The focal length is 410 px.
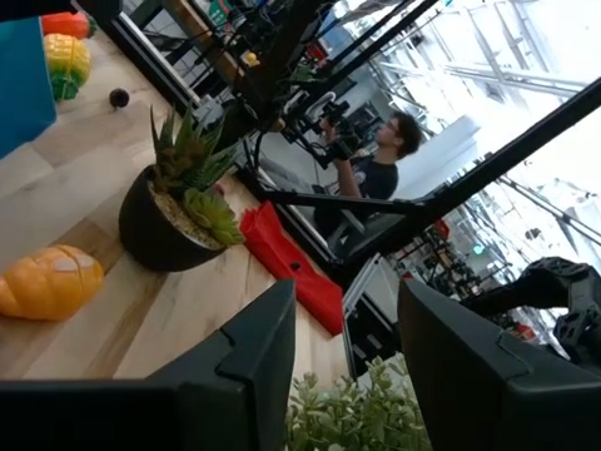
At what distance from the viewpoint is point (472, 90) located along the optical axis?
14.088ft

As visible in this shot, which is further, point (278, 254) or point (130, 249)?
point (278, 254)

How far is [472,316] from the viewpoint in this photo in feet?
0.263

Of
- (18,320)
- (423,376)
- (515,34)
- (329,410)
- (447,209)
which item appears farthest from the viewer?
(515,34)

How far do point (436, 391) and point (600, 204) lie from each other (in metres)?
4.740

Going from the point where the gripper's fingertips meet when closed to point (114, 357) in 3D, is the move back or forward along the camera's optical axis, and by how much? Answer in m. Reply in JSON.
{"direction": "forward", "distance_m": 0.175}

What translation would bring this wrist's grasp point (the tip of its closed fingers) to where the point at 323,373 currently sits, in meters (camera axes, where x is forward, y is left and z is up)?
(0.437, -0.017, -0.181)

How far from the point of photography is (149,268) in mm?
376

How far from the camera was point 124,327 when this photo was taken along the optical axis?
0.308 metres

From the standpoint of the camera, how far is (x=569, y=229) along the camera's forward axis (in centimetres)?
408.1

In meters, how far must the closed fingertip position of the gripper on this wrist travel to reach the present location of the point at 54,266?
0.215

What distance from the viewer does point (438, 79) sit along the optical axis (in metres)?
4.351

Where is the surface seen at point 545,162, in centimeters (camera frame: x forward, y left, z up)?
(423.3, -263.1, 67.9)

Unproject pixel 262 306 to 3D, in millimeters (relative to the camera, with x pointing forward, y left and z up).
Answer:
(86, 8, -17)

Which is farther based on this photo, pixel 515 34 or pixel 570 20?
pixel 515 34

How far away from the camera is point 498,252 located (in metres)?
4.196

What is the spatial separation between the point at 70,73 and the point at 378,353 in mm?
815

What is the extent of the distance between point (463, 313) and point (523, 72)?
465.9 centimetres

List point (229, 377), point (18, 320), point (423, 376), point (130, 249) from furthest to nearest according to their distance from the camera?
point (130, 249)
point (18, 320)
point (423, 376)
point (229, 377)

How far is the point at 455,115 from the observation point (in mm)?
4369

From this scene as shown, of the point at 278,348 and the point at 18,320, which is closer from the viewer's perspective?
the point at 278,348

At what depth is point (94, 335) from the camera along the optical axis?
281 mm

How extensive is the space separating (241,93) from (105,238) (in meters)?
0.456

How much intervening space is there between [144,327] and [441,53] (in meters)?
4.672

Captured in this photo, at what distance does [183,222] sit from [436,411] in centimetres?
30.3

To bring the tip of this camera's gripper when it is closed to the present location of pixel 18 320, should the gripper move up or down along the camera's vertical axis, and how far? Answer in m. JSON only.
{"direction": "down", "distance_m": 0.036}

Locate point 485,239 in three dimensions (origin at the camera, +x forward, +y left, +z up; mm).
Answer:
(4331, -2014, -157)
